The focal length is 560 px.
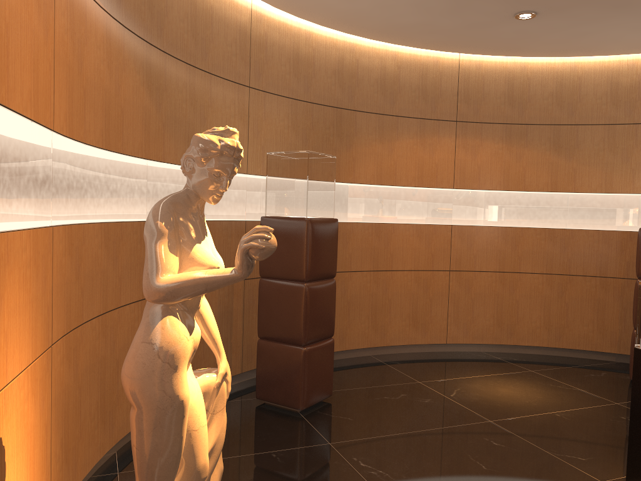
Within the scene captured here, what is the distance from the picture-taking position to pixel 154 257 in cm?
175

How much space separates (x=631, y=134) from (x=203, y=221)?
5563 mm

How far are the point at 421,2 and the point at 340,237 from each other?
2.32 meters

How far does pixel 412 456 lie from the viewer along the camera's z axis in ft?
11.7

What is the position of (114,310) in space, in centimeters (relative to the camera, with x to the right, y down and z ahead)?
(-121, 41, 327)

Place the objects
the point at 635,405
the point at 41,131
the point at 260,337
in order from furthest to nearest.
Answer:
the point at 260,337, the point at 635,405, the point at 41,131

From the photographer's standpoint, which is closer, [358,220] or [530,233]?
[358,220]

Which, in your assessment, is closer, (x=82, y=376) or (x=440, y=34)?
(x=82, y=376)

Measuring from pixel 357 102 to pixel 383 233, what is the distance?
1.40m

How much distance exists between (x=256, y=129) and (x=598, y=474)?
3.62m

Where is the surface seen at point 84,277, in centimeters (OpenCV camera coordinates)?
(-121, 19, 284)

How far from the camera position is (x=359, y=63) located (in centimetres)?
570

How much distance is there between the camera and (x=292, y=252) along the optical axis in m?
4.20

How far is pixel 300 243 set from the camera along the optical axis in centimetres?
416

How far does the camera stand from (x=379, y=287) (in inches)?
236

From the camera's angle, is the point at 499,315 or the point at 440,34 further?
the point at 499,315

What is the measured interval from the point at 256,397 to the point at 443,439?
4.91ft

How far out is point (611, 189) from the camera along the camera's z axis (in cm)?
605

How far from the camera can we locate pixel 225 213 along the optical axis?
460cm

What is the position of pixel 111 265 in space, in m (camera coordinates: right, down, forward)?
(-1.21, 0.14, 3.22)

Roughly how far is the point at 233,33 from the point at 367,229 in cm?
238

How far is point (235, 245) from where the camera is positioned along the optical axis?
474 cm

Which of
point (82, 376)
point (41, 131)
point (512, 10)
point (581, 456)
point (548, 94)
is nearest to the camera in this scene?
point (41, 131)
